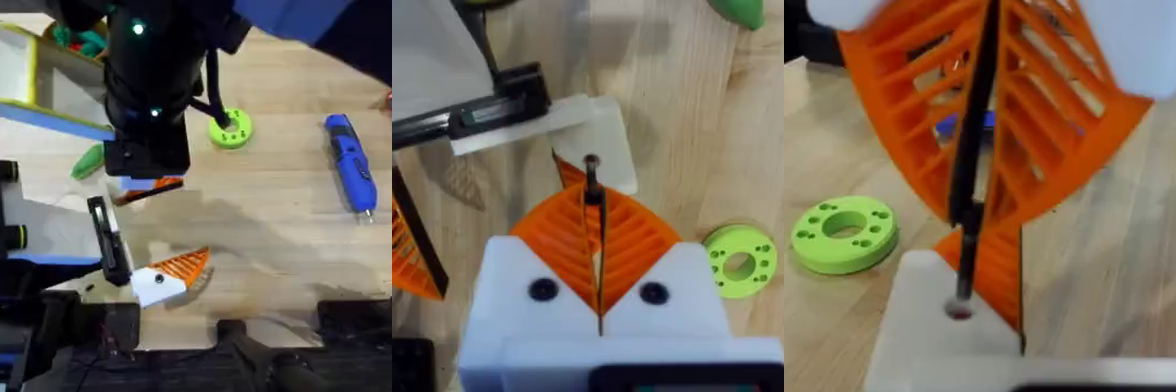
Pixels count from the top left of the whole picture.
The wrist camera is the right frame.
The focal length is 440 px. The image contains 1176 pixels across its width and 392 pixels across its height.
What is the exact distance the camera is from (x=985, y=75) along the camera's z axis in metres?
0.129

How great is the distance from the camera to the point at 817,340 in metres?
0.329

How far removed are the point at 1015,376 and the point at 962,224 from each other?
66 mm

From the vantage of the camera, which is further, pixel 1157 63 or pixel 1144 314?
pixel 1144 314

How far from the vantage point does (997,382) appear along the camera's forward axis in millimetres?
97

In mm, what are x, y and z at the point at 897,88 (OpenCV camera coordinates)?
(-25, -33, 139)

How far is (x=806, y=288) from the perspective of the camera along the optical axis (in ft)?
1.212

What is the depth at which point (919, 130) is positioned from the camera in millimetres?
142

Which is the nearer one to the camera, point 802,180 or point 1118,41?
point 1118,41

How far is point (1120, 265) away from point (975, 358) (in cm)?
31.2

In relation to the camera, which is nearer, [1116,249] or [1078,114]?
[1078,114]

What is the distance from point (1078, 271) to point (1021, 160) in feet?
0.880

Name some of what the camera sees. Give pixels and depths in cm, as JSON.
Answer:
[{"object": "bare white holder", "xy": [932, 342], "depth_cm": 11.7}, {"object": "thin black rod", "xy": [974, 138], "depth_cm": 13.8}]

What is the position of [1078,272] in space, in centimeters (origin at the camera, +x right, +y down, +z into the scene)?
(8.7, 6.8, 38.1)

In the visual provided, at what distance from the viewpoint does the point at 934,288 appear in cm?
13.7

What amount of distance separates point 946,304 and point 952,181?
3.8 centimetres

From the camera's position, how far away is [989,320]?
134mm

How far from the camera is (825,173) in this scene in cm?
50.1
